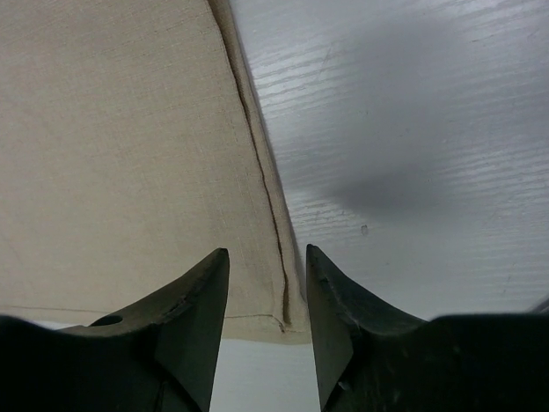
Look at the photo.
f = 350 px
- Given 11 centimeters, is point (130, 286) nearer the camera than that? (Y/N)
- N.
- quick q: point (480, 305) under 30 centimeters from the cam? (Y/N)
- Y.
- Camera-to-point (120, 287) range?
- ~26.0 centimeters.
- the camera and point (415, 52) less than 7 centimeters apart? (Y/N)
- N.
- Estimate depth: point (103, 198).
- ~22.9 centimeters.
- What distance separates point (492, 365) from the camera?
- ~3.0 centimeters.
